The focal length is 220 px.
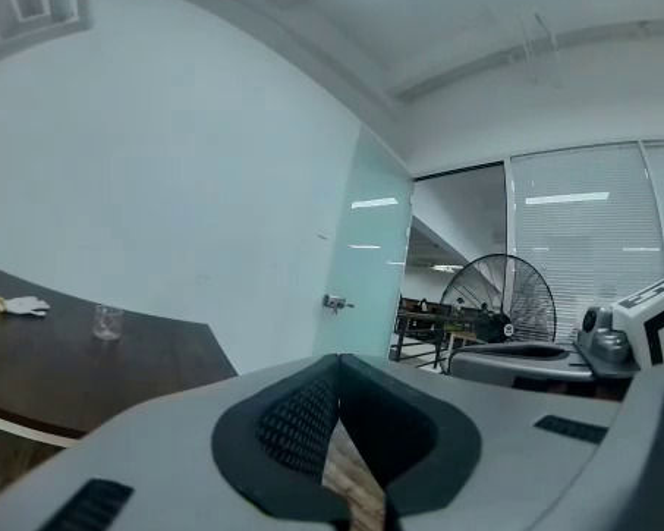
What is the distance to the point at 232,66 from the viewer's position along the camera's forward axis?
1064mm

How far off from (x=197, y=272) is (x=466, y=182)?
2.66 m

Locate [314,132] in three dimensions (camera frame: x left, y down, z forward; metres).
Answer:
(0.140, -1.011, 1.515)

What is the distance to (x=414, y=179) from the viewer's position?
2.39 metres

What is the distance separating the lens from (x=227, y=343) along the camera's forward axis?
1.23 m

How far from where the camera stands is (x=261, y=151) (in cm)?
127.9

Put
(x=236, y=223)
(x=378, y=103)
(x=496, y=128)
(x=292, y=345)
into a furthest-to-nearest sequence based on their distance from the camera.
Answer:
(x=378, y=103)
(x=496, y=128)
(x=292, y=345)
(x=236, y=223)

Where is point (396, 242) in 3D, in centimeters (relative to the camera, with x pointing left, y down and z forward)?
(-66.3, -23.0, 220.6)

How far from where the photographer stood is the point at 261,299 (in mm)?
1360

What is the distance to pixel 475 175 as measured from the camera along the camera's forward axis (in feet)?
6.48

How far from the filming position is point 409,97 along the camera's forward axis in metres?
2.54

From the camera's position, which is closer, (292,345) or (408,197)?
(292,345)

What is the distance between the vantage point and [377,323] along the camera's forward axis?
6.823 feet

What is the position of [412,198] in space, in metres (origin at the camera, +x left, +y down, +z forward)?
(-0.921, -0.757, 2.359)

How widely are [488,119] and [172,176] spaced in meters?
2.88

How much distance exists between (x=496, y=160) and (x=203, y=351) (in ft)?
8.62

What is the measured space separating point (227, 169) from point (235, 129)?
267mm

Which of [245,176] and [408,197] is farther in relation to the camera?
[408,197]

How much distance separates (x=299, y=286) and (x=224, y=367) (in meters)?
0.86

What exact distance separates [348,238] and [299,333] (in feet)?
2.73

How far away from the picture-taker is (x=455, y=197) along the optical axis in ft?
7.66

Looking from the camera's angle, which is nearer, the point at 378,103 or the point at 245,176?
the point at 245,176

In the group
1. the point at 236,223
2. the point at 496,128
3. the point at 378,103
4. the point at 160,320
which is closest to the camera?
the point at 160,320
